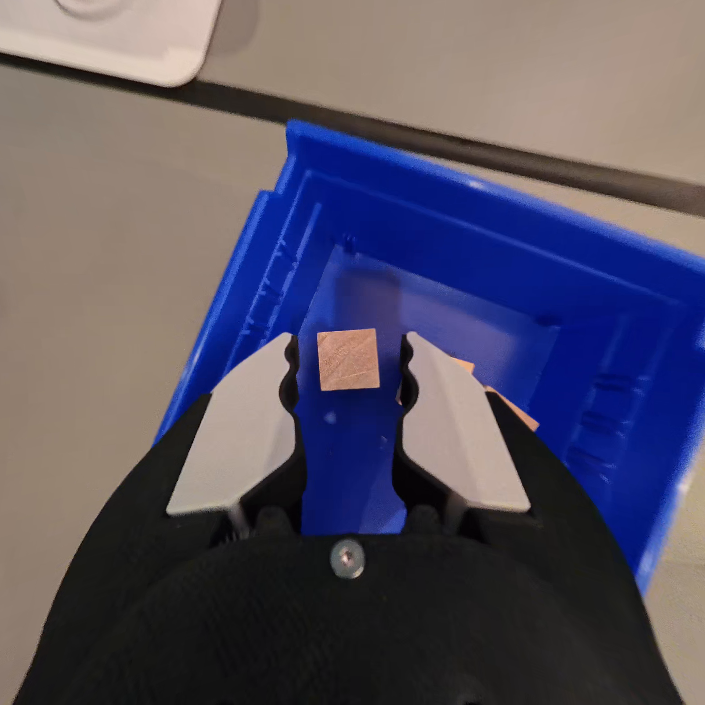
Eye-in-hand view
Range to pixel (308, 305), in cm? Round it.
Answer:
Approx. 23 cm
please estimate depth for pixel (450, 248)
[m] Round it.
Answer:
Approx. 0.18 m
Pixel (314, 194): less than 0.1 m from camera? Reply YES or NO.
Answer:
NO
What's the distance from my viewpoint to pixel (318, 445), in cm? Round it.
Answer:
Approx. 23 cm
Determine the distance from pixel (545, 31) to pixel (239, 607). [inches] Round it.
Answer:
Approx. 15 in
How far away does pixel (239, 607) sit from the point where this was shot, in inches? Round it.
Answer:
Approx. 2 in
